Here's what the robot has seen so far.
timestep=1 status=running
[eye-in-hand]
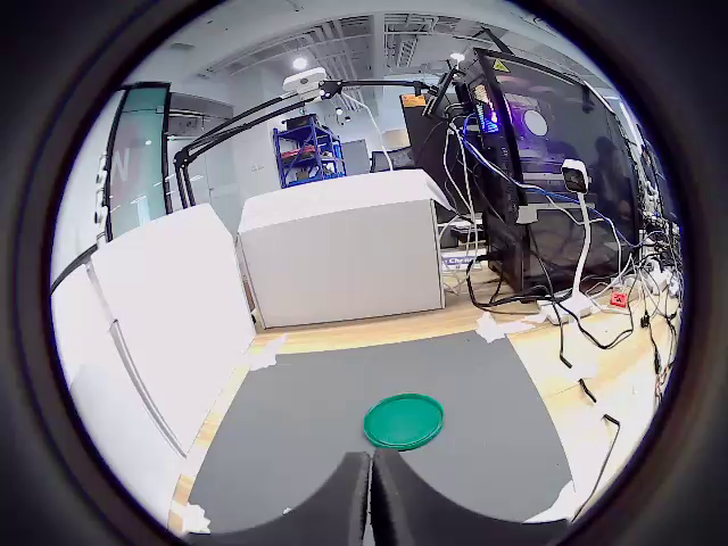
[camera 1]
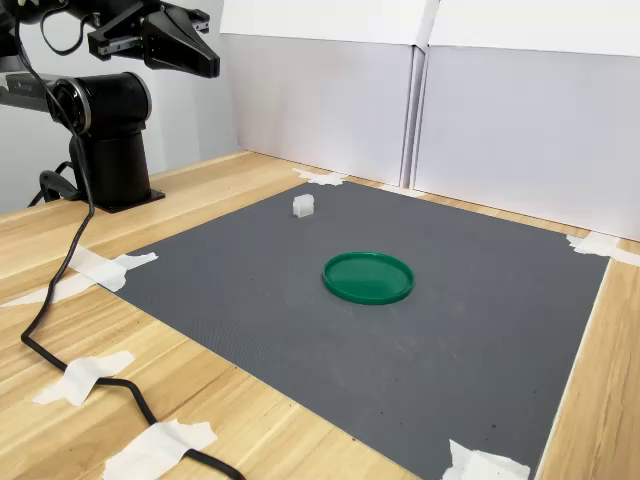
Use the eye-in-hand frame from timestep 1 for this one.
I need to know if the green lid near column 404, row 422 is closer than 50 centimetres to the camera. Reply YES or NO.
YES
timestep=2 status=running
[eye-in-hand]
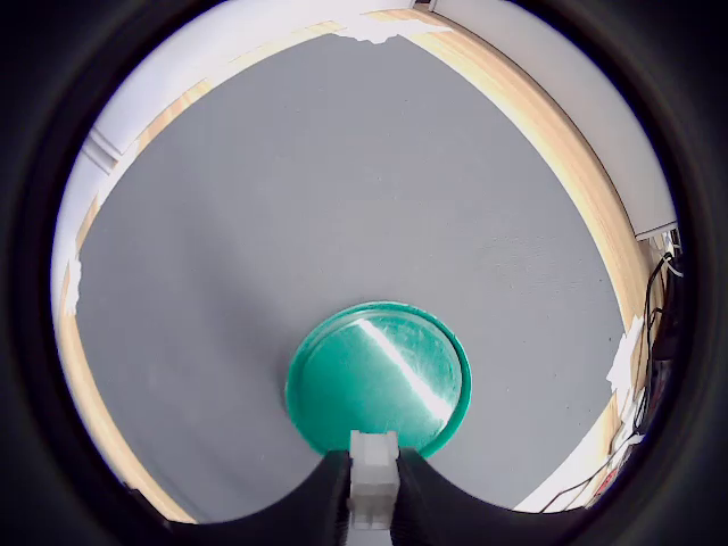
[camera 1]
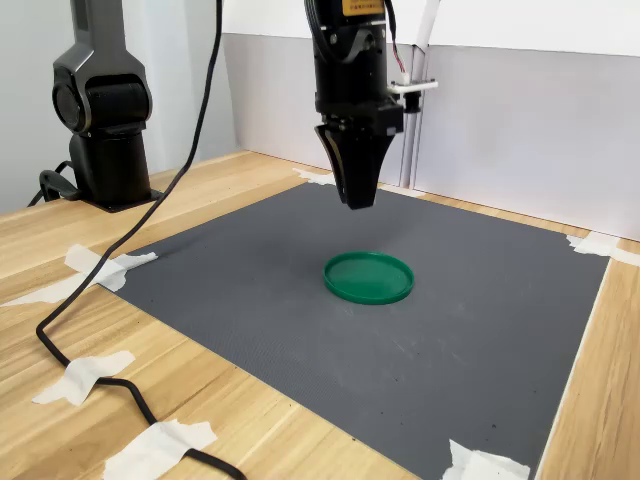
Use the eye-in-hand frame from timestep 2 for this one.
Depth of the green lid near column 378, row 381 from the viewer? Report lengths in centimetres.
Around 14.2 centimetres.
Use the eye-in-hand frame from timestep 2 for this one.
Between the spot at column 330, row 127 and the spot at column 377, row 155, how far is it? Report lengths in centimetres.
It's about 3.2 centimetres.
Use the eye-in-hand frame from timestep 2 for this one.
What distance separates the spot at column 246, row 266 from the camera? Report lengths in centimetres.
About 14.7 centimetres from the camera.
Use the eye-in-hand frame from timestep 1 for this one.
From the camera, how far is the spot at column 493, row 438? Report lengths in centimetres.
Somewhere near 25.3 centimetres.
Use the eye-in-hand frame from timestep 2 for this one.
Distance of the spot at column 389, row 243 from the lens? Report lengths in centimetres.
15.3 centimetres or so.
